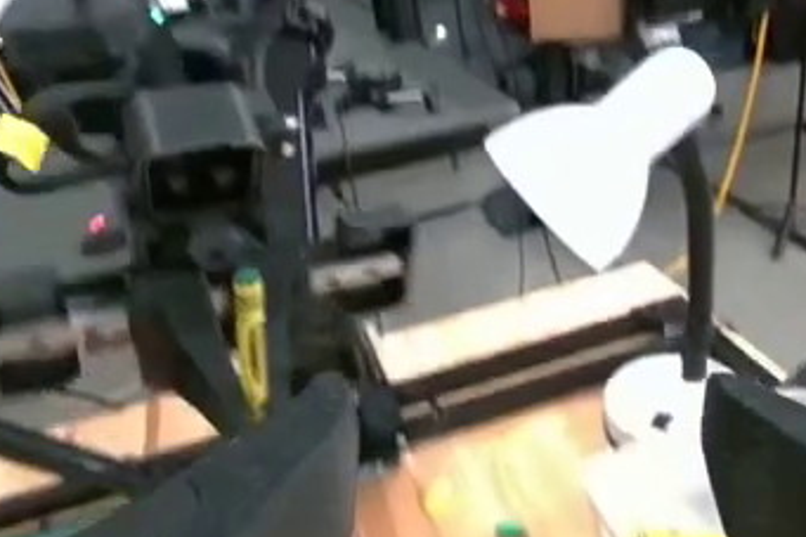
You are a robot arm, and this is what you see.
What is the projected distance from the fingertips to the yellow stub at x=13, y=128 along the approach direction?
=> Roughly 0.222 metres ahead of the tips.
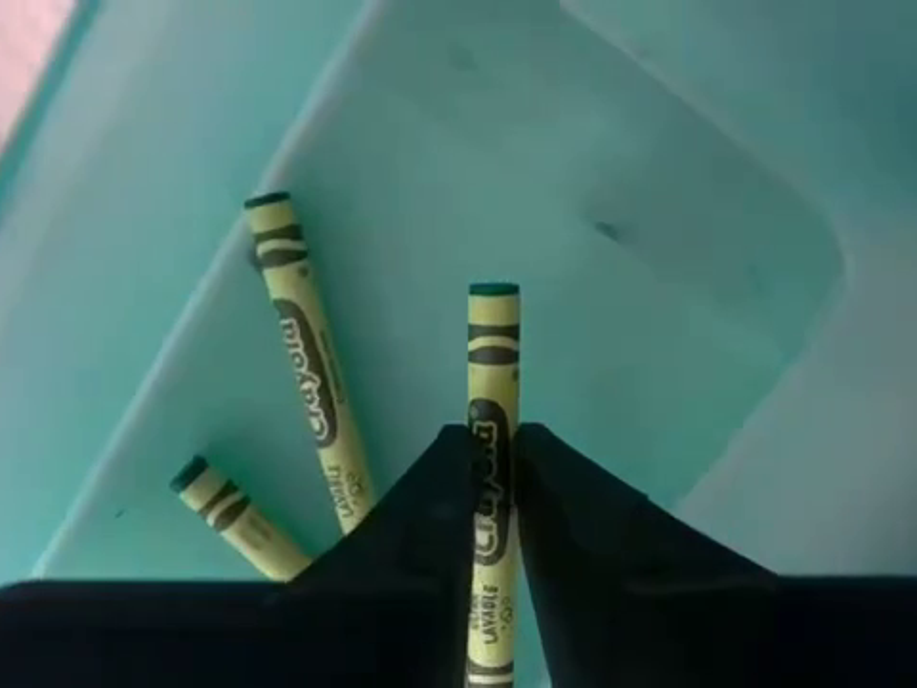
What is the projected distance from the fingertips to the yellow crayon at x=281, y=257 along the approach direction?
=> Roughly 0.014 metres ahead of the tips.
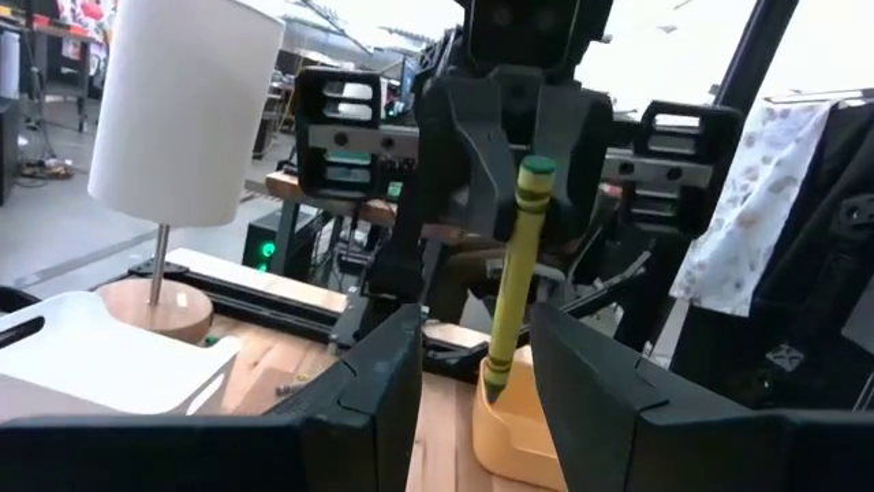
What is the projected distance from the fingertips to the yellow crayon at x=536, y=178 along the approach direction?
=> Roughly 0.018 metres ahead of the tips.
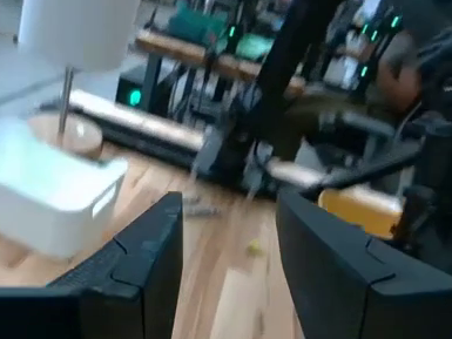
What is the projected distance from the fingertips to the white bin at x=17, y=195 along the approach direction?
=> Roughly 0.269 metres ahead of the tips.
